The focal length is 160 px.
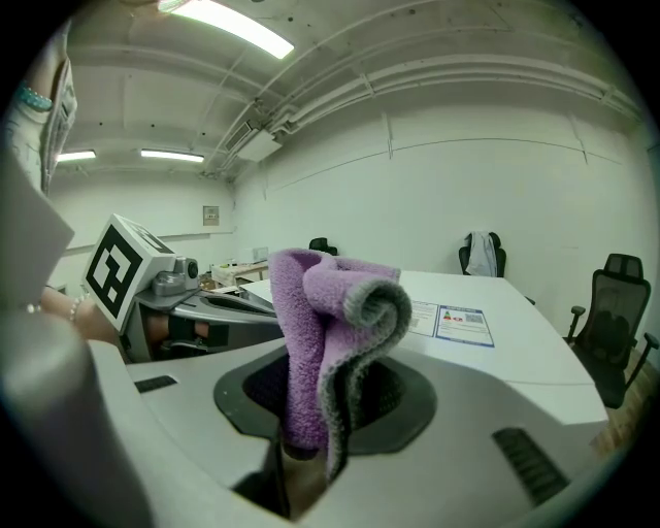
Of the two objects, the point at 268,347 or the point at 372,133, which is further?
the point at 372,133

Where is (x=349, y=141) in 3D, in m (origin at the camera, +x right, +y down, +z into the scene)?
(0.261, -1.697, 1.868)

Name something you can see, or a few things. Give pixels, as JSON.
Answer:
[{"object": "cloth", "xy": [321, 310]}]

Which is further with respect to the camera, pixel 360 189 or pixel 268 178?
pixel 268 178

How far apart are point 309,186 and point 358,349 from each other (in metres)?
2.649

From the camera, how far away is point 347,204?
2.030 m

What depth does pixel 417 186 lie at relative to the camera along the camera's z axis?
1.490m

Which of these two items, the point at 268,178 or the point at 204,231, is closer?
the point at 268,178

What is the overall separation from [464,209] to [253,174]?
4.209 metres

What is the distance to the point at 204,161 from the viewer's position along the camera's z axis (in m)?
2.640

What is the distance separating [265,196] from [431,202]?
10.122 ft

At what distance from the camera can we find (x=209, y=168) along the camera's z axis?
3026mm

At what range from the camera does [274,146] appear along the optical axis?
2.376 metres

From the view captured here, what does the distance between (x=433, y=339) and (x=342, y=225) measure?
208.5 centimetres

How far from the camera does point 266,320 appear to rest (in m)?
0.121

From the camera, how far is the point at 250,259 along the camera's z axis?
2.382 meters

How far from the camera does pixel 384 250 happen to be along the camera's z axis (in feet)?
5.951

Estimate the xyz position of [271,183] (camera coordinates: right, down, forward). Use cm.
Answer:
(-121.7, -165.2, 293.0)
